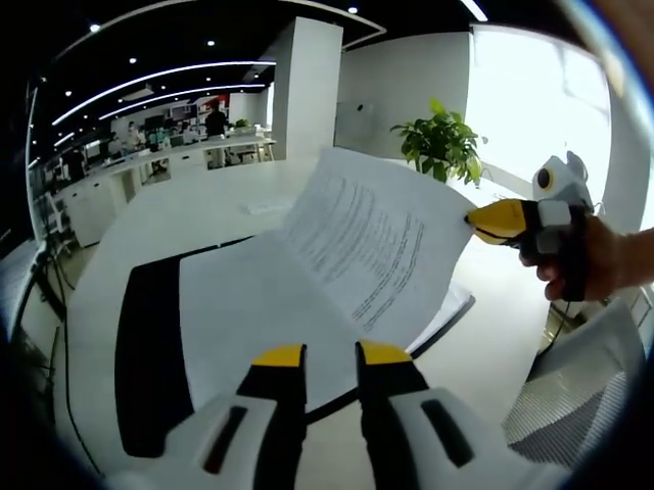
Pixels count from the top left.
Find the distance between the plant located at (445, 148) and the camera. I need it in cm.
66.0 centimetres
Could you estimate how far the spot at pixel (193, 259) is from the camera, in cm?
30.9 centimetres
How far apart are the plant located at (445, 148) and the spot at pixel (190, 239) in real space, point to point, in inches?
33.0 inches
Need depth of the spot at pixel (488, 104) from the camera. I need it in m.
1.456 metres
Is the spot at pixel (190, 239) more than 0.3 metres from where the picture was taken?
yes
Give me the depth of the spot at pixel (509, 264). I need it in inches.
14.1 inches
